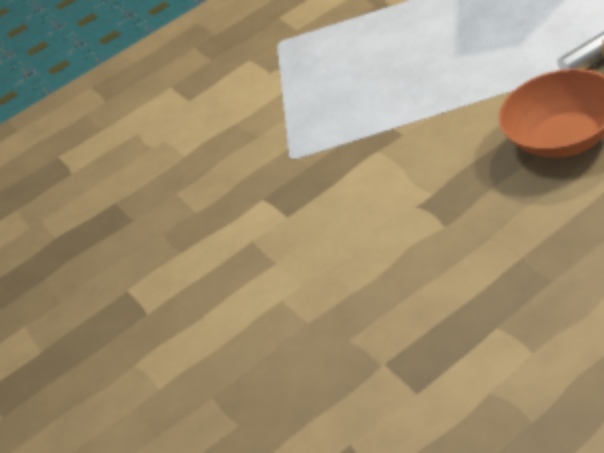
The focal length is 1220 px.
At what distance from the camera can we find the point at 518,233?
1.18 metres

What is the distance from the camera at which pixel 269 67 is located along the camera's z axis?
153.9 cm

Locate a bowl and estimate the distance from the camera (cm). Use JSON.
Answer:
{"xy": [560, 113], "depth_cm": 127.8}

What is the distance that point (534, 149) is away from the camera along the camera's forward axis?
120.0cm

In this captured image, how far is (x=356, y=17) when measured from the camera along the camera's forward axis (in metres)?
1.56

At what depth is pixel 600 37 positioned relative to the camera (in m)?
1.31

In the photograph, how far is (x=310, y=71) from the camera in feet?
4.93

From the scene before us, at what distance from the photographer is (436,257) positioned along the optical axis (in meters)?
1.19

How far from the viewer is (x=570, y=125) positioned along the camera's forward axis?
49.59 inches
